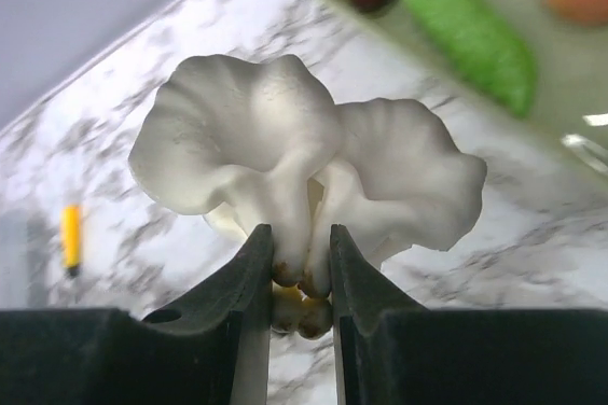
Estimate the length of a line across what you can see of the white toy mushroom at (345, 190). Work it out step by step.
Actual size ≈ 12.8 cm
Opposite edges: (150, 110), (459, 238)
Size in pixels = sqrt((459 - 150)^2 + (238 - 110)^2) = 334 px
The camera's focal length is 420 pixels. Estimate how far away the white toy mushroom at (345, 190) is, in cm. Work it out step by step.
Distance = focal length * actual size / size in pixels = 420 * 12.8 / 334 = 16.1 cm
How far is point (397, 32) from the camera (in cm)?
34.8
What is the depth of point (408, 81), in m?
0.346
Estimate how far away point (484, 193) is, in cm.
31.8
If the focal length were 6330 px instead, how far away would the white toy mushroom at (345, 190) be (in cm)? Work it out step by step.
Distance = focal length * actual size / size in pixels = 6330 * 12.8 / 334 = 242.6 cm
